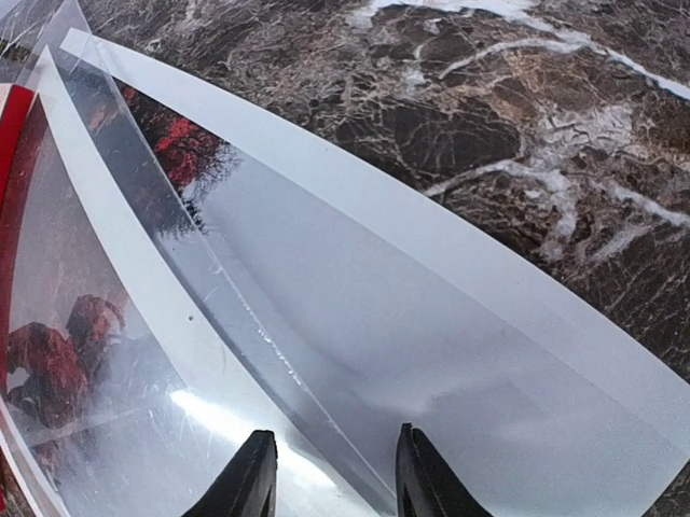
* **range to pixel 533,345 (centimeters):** 8
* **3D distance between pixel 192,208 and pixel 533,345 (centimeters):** 12
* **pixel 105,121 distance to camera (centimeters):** 15
